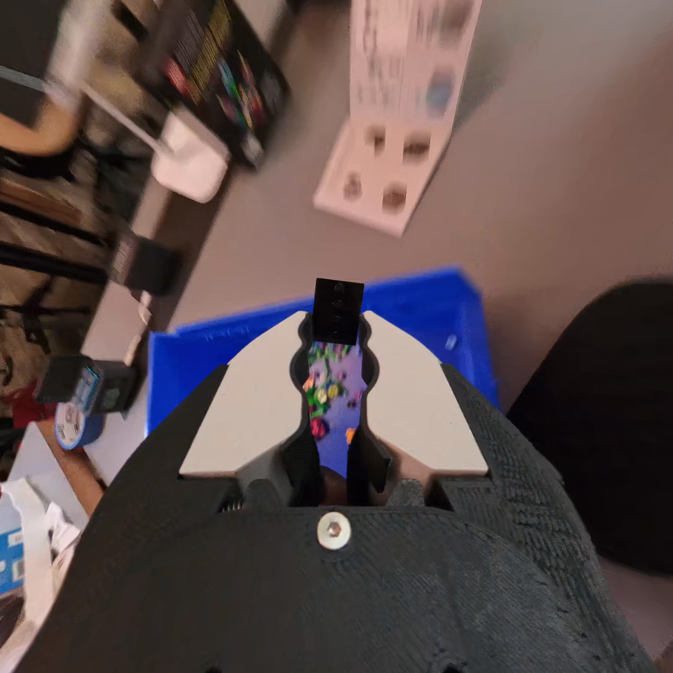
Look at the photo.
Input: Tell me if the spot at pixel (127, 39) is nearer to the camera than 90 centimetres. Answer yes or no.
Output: no
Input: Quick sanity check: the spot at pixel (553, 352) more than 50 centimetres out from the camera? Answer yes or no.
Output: no
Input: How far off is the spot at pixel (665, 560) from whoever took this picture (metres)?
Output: approximately 0.173 metres
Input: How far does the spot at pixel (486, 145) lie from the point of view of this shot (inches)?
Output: approximately 10.2 inches
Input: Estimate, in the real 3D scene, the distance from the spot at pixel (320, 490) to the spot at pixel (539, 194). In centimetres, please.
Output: approximately 28.8 centimetres
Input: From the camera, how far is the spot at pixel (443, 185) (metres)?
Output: approximately 0.272 metres
